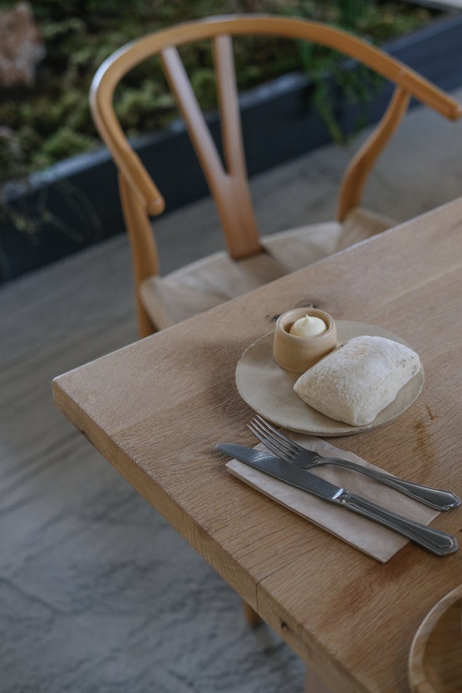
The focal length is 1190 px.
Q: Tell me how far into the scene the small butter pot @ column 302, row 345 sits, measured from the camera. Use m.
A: 1.108
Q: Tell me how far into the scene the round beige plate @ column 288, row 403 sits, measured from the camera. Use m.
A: 1.097
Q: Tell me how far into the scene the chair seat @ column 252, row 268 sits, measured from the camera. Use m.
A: 1.745
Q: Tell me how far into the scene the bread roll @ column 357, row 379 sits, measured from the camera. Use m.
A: 1.059
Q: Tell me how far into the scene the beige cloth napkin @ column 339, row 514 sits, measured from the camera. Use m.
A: 0.990
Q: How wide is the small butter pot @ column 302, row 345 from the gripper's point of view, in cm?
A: 5.4
